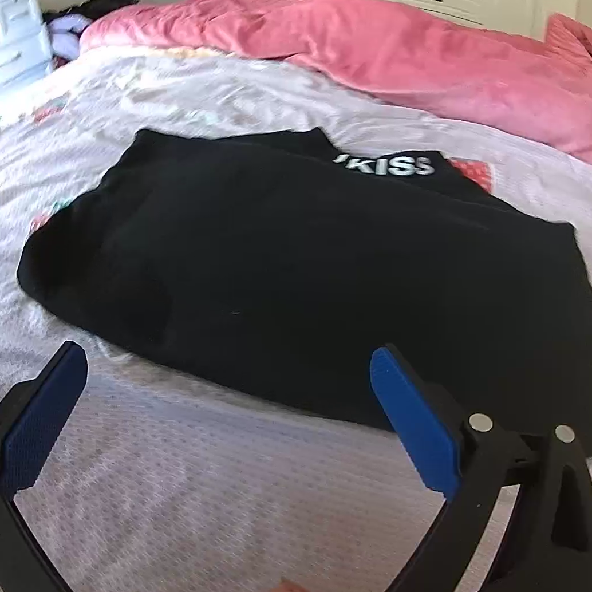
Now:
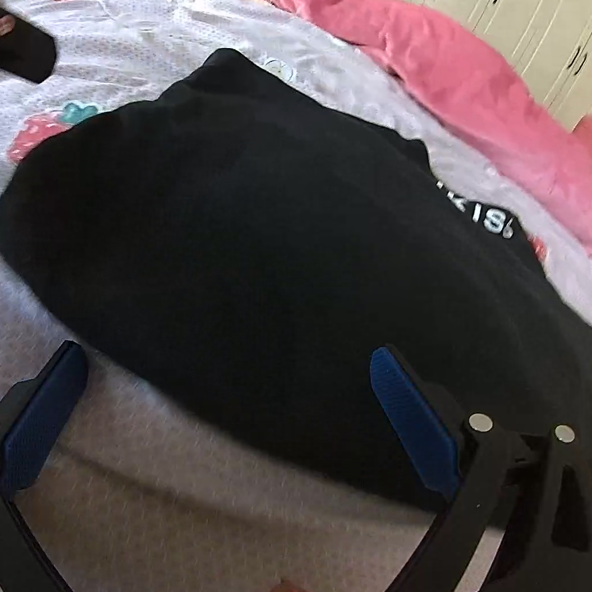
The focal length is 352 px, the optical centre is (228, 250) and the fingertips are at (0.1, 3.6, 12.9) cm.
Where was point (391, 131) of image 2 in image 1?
[289, 133]
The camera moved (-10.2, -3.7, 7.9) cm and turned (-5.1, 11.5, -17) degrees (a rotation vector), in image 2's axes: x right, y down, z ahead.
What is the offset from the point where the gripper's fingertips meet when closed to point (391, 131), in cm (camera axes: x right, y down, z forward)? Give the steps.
Same point in image 1: (289, 133)
Lens distortion: too large to triangulate
Depth by eye ≈ 24.9 cm
Right of the camera ≈ 13.1 cm
Down from the camera ≈ -9.5 cm
Offset = (right, down, depth) − fingertips = (13.1, -9.5, 24.9) − (0.1, 3.6, 12.9) = (13.0, -13.1, 12.0) cm
Between the fingers? no
